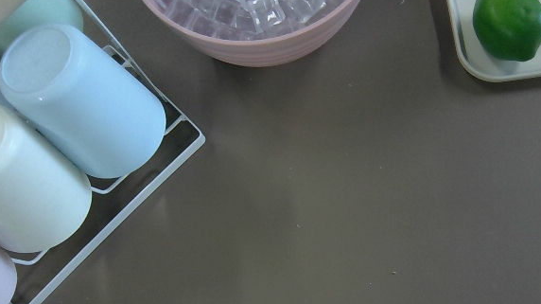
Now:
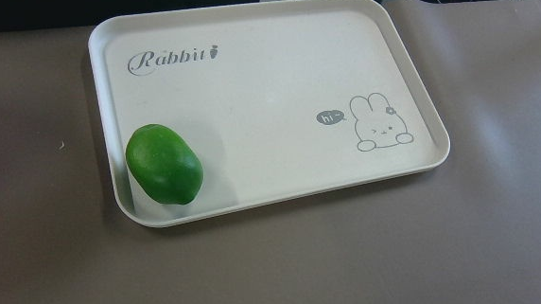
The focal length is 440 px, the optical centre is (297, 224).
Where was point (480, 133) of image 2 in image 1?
out of view
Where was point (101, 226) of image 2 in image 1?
[438, 76]
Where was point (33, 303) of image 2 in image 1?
[386, 135]
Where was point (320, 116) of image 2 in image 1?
out of view
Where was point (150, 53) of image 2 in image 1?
out of view
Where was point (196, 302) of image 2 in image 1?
[519, 151]
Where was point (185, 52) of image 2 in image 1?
out of view
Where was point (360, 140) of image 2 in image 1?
out of view
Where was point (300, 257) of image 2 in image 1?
out of view
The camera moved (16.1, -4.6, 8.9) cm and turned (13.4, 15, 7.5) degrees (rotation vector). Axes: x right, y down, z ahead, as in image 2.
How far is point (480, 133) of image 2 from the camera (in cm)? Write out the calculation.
Match in image 1: out of view, so can't triangulate
Depth: about 45.0 cm
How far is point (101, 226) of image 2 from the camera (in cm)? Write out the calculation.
Match in image 1: (438, 76)
Lens distortion: small
Without the rotation = (438, 76) rotated by (-13.4, -15, -7.5) degrees = (302, 180)
Parallax in x = 302 - 101 = 201 px
Pixels from centre = 302 - 297 = 5 px
Depth = (focal length * move right - pixels from centre * move ahead) / parallax = (440 * 16.1 - 5 * 8.9) / 201 = (7084 - 44.5) / 201 = 7039.5 / 201 = 35.0 cm
